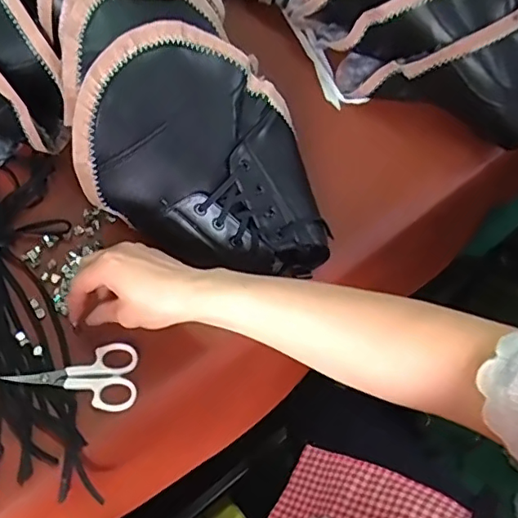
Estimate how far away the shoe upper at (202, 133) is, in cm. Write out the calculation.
Endpoints: (73, 164), (303, 166)
True span ≈ 20.2 cm
Span in the image = sqrt((303 - 73)^2 + (166 - 164)^2) = 230 px
Focal length ≈ 560 px
Depth = focal length * true span / span in the image = 560 * 20.2 / 230 = 49.2 cm
